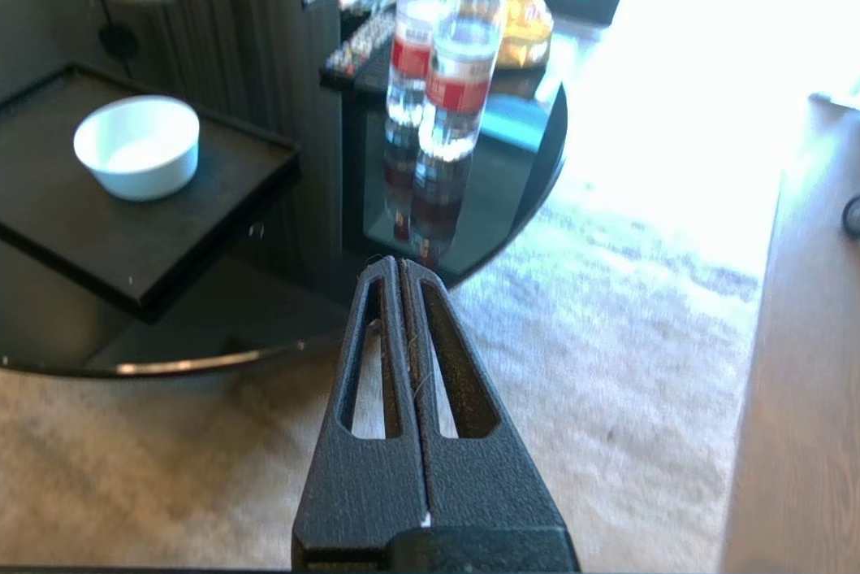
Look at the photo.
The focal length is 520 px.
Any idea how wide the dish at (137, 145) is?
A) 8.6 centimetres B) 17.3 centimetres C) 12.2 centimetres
C)
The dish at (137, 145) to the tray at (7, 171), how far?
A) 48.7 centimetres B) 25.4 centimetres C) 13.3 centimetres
C)
